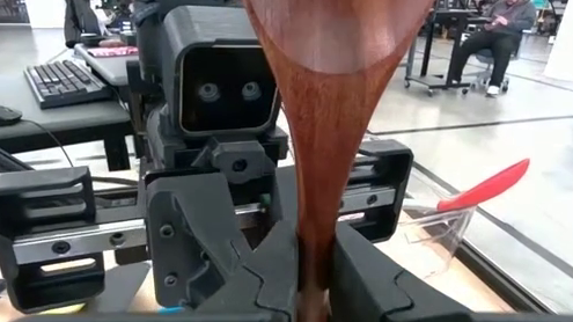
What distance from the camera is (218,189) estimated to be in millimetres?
141

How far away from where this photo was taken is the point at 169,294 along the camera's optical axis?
14.8cm

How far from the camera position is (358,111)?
0.076 meters

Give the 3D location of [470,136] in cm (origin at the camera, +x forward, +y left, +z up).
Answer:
(357.6, -172.2, 23.1)

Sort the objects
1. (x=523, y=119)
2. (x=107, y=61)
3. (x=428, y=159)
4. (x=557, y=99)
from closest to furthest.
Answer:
(x=107, y=61) → (x=428, y=159) → (x=523, y=119) → (x=557, y=99)

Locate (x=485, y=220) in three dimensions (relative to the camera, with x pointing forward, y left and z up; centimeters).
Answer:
(227.4, -119.3, -35.9)

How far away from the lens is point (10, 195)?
129 millimetres

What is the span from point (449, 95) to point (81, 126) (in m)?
4.750

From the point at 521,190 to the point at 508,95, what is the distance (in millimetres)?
2691

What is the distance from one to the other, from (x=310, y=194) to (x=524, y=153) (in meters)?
3.745

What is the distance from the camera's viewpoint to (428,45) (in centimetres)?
527.4

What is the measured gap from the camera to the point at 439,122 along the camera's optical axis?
3.860m

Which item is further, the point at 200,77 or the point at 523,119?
the point at 523,119

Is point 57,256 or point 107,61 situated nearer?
point 57,256

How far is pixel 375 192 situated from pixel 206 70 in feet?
0.328

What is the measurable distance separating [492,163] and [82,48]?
9.646ft

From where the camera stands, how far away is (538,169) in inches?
116.51

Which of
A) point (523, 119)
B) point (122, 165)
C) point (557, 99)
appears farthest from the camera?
point (557, 99)

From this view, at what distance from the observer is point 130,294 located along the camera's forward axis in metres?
0.385

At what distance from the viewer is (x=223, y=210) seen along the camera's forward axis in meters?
0.137

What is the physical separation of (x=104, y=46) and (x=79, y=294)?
122.8cm

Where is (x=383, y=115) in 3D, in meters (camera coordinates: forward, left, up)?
(4.029, -1.024, 0.480)

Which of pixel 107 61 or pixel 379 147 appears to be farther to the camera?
pixel 107 61
